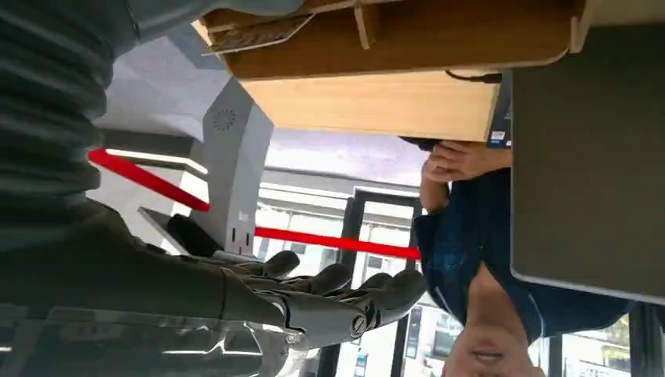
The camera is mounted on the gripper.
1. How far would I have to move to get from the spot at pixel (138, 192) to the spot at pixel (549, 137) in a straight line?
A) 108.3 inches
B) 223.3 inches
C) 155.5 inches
A
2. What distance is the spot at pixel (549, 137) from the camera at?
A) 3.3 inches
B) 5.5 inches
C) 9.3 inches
C
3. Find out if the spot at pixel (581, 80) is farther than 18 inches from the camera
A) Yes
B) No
B
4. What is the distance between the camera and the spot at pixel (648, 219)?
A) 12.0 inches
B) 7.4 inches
B
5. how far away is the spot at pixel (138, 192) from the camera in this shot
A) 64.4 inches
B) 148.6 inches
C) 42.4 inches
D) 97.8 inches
D
